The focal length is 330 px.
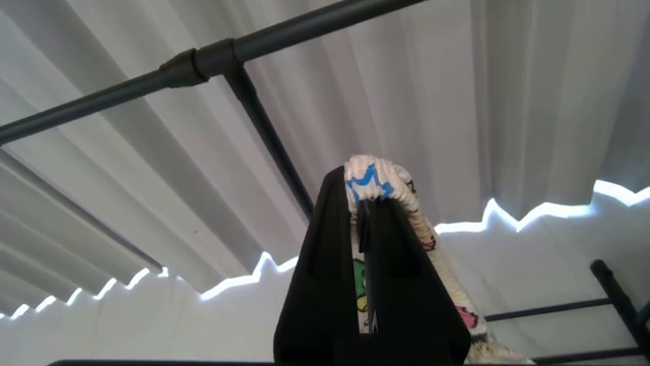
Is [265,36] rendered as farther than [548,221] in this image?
No

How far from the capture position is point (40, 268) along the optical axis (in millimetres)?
1568

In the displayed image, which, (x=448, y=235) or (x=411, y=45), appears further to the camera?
(x=448, y=235)

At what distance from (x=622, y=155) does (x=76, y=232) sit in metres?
2.13

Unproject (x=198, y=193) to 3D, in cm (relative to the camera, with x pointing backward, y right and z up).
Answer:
(-115.6, -43.2, -3.7)

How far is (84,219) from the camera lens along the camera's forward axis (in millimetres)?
1365

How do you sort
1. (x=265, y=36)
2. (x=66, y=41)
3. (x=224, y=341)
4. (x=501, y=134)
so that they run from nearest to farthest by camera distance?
(x=265, y=36) → (x=66, y=41) → (x=501, y=134) → (x=224, y=341)

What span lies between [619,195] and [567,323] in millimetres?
532

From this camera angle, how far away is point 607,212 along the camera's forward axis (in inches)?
46.36

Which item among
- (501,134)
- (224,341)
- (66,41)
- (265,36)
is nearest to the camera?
(265,36)

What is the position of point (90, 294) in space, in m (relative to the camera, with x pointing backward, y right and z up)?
(-1.685, -1.188, -0.572)

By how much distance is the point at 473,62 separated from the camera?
83.1 cm

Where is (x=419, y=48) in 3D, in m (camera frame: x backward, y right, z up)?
(-0.815, 0.239, 0.331)

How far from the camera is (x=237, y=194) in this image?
1.18 meters

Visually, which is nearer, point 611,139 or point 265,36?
point 265,36

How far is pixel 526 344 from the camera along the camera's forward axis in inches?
40.39

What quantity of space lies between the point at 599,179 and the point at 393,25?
99.9cm

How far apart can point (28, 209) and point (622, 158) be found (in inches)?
86.17

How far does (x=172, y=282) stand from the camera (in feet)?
5.17

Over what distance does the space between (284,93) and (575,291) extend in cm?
111.4

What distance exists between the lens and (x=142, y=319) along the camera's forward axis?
150.3cm

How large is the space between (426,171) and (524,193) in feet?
1.20

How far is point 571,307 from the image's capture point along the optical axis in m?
1.04
